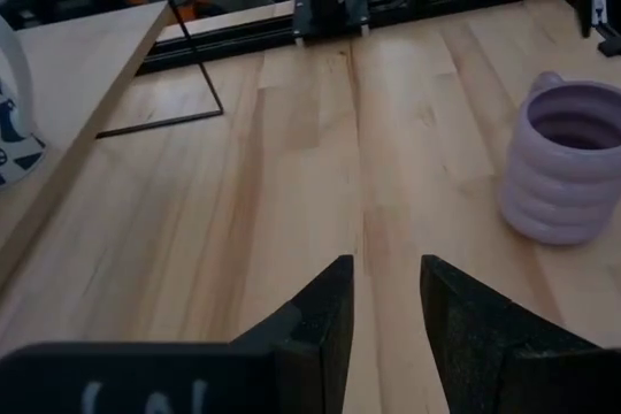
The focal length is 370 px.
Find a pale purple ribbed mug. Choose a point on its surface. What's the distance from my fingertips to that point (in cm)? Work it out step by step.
Where the fingertips would meet: at (393, 275), depth ≈ 11.0 cm
Pale purple ribbed mug: at (582, 138), depth ≈ 28.2 cm
Ahead = object depth - fingertip depth = 28.2 - 11.0 = 17.2 cm
Right of the fingertips ≈ 16.0 cm
Down from the fingertips ≈ -7.4 cm
Total distance = √(ahead² + right² + down²) = √(17.2² + 16.0² + (-7.4)²) = 24.6 cm
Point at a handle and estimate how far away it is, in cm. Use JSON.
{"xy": [9, 46], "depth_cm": 20.8}
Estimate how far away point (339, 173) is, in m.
0.40
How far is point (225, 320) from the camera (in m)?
0.31
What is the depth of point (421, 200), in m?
0.36
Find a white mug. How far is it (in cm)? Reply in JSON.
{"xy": [15, 144], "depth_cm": 23.0}
